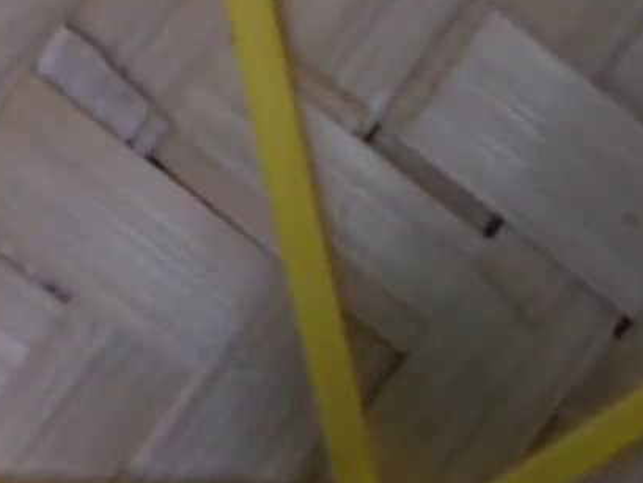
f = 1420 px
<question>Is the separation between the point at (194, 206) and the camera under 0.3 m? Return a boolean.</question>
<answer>True</answer>
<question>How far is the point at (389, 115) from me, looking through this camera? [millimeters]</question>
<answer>About 141 mm.</answer>
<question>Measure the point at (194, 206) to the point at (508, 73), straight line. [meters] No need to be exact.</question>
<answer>About 0.03 m.</answer>
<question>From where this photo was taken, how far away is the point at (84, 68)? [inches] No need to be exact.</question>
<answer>About 6 in.</answer>
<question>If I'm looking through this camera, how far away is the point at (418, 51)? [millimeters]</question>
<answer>About 141 mm.</answer>
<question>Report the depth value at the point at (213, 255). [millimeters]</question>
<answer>About 143 mm.</answer>
